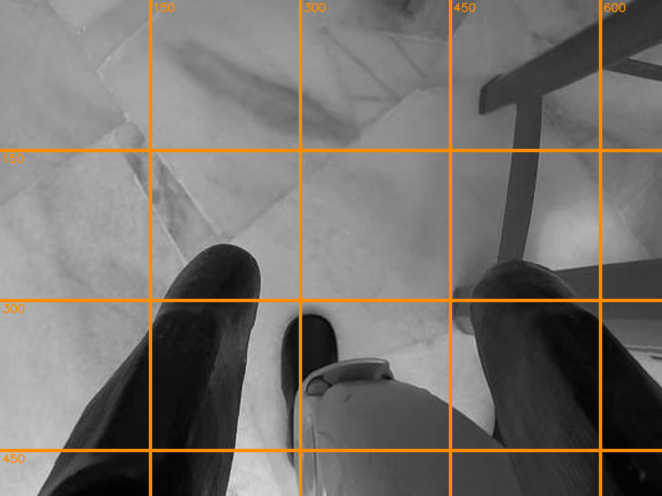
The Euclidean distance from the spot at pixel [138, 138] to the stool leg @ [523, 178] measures 477 mm.
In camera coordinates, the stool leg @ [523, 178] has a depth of 574 mm.
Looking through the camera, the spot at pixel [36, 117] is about 656 mm away.
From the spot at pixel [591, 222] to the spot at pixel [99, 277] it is 664 mm.
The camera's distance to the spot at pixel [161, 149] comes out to 665 mm.
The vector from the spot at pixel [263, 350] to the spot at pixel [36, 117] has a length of 417 mm.
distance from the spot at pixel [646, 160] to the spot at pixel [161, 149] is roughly 667 mm
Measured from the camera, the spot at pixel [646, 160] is 723 mm away.
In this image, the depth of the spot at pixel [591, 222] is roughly 710 mm.
